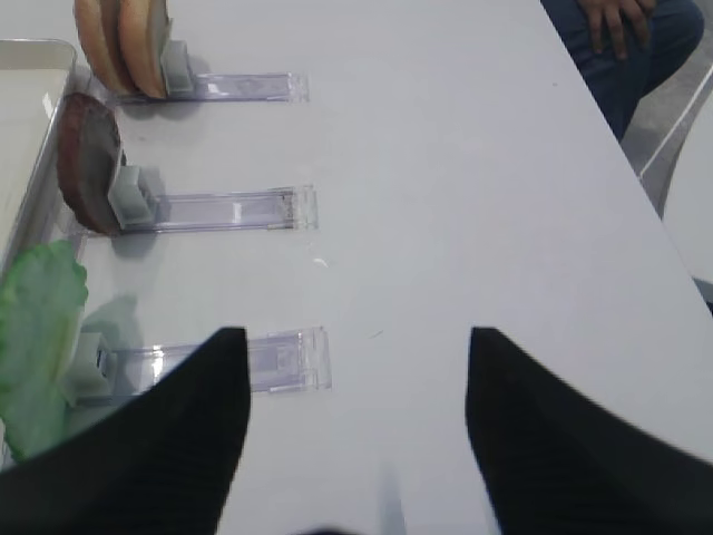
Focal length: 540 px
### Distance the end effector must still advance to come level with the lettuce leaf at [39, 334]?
12.7 centimeters.

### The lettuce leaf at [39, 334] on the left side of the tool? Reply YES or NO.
YES.

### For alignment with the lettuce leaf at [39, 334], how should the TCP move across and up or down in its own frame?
Left by 15.3 centimeters; down by 6.7 centimeters.

